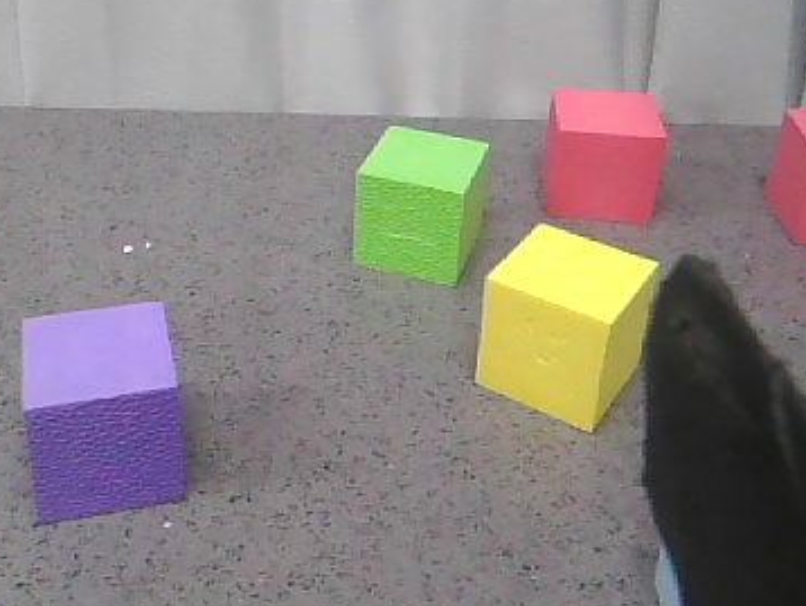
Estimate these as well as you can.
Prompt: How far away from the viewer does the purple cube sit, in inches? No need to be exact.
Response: 17 inches.

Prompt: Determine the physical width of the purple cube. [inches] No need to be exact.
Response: 2 inches.

